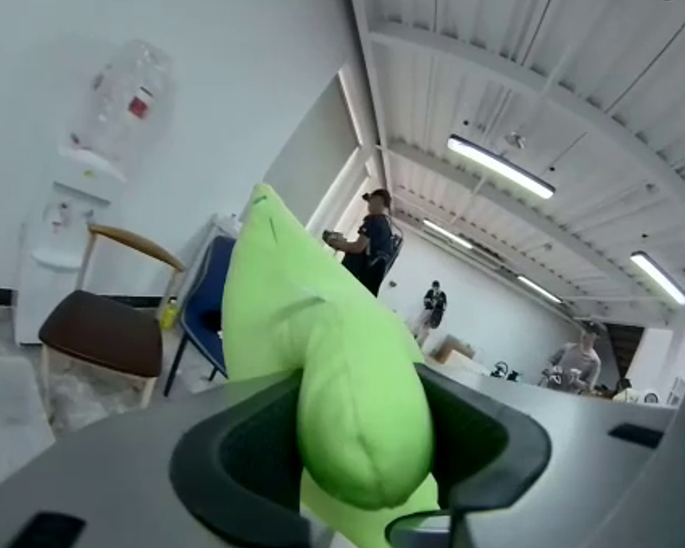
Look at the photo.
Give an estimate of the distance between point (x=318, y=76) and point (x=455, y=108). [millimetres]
About 1393 mm apart.
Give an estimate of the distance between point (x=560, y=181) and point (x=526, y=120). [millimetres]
About 905 mm apart.
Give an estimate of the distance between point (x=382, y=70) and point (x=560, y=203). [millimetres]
About 2546 mm apart.
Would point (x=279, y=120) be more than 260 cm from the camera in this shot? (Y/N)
N
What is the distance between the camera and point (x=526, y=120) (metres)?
1.499 m from the camera.
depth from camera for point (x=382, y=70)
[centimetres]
It's roughly 189.9 cm from the lens.
